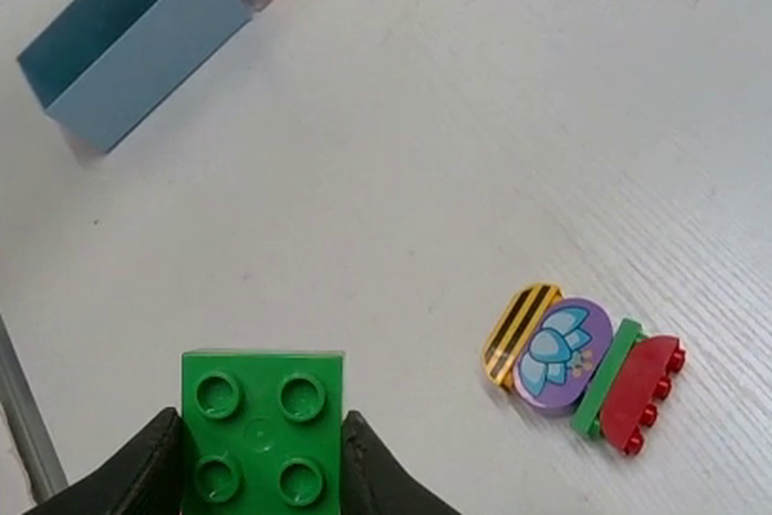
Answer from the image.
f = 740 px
Does dragging the red lego @ (657, 358) leftward take it away from the middle of the image? Answer: no
At the same range, which of the red lego @ (657, 358) or the light blue container @ (161, 8) would return fewer points to a depth camera? Answer: the red lego
In a largest-first ranking, would it be wrong to place the red lego @ (657, 358) ahead of the light blue container @ (161, 8)? Answer: yes
